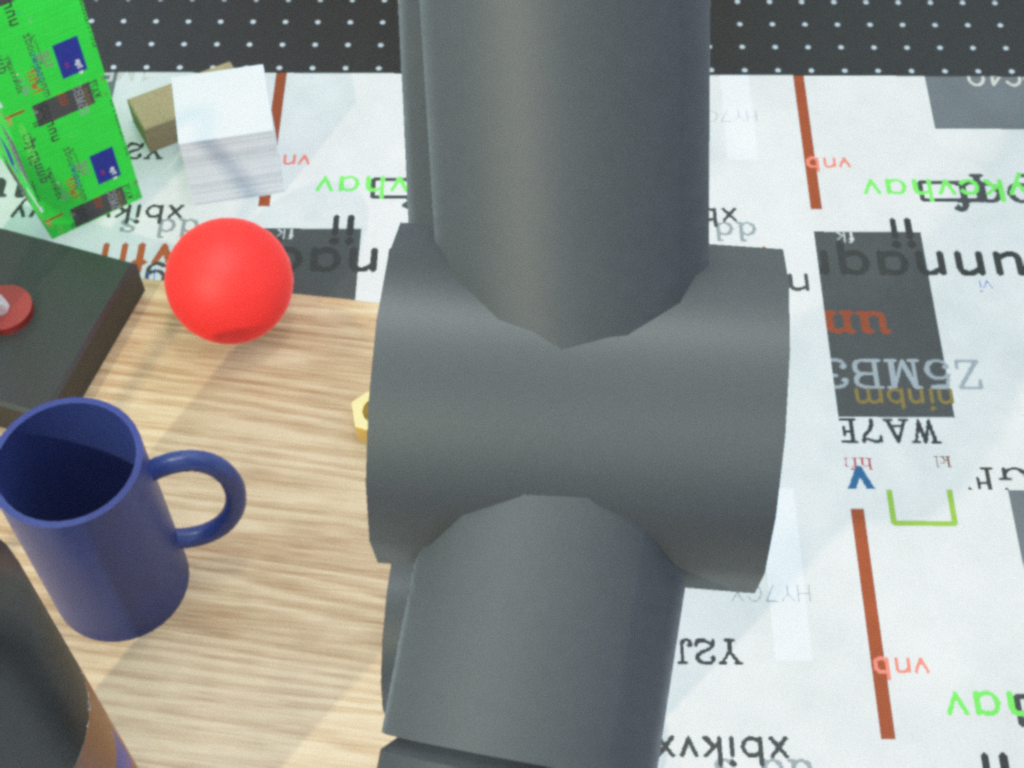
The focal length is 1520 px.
What's the distance from my viewpoint to the ball @ (x=228, y=280)? Measure in millimetres. Digits only.
767
Identify the one closer to the camera: the surface at (x=255, y=107) or the mug @ (x=118, y=544).
mug @ (x=118, y=544)
distance from camera to the surface at (x=158, y=188)? Measure in millimetres. Digits only.
882
Checking: how far is the surface at (x=236, y=313) from my camera right now? Measure in millimetres. Digits only.
774
quick q: the surface at (x=835, y=293) farther from cam than the surface at (x=536, y=726)?
yes
I need the actual distance from the ball @ (x=228, y=280) to the mug @ (x=118, y=544), not the on-screen one. Measure in millimetres. Digits only.
167
